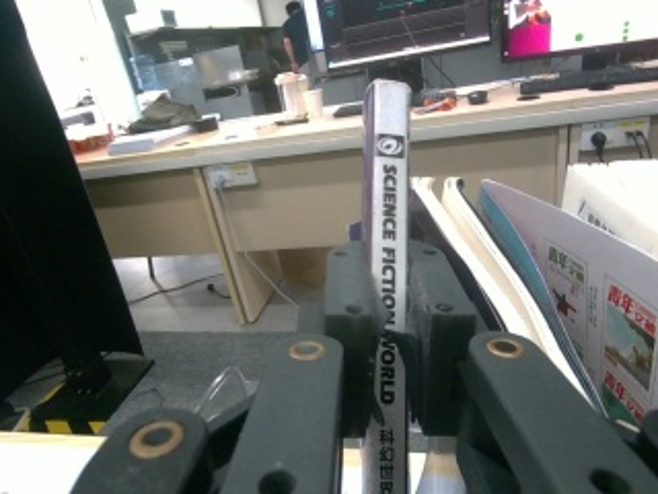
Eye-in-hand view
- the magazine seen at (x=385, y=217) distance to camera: 9.1 centimetres
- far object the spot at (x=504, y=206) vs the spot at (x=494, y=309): The spot at (x=504, y=206)
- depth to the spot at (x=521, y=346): 6.9 centimetres
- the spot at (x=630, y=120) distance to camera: 118.2 centimetres
